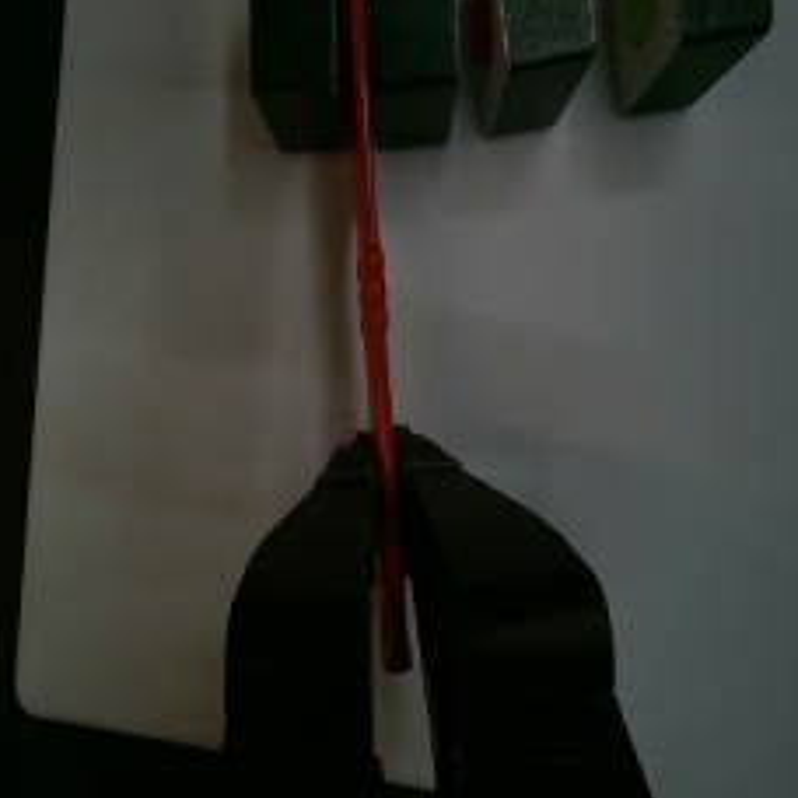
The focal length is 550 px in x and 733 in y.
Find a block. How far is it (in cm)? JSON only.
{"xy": [684, 5], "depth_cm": 12.7}
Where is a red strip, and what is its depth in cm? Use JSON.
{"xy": [372, 267], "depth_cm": 13.0}
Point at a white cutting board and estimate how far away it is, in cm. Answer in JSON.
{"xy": [600, 313], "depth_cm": 16.7}
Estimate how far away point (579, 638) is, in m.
0.071
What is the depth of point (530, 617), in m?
0.072
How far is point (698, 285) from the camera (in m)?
0.165
